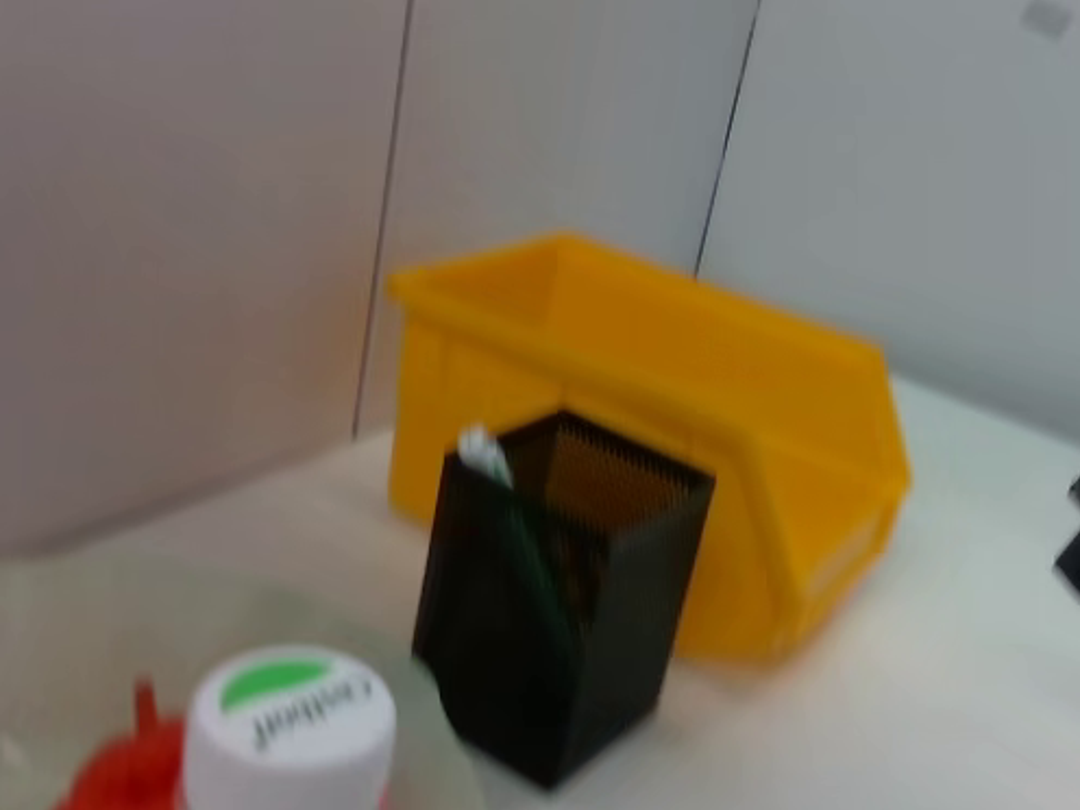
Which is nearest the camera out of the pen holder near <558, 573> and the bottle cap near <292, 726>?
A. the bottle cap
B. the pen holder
A
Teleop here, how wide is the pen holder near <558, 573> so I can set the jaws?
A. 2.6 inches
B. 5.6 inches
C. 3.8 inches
C
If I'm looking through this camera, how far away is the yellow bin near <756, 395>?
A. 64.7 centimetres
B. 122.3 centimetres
A
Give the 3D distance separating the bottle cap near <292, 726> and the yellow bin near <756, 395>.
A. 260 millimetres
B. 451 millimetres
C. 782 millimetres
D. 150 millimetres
B
